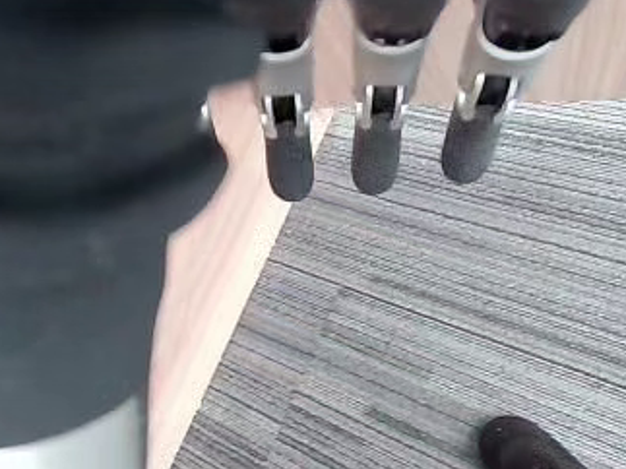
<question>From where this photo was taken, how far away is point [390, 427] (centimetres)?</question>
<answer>About 63.5 centimetres.</answer>
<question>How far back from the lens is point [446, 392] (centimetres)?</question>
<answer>About 63.3 centimetres.</answer>
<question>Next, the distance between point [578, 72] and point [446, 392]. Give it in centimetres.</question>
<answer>About 33.2 centimetres.</answer>
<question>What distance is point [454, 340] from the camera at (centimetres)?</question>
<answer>About 65.9 centimetres.</answer>
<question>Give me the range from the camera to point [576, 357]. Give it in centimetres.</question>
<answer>About 60.6 centimetres.</answer>
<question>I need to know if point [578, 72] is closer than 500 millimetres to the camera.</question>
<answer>No.</answer>
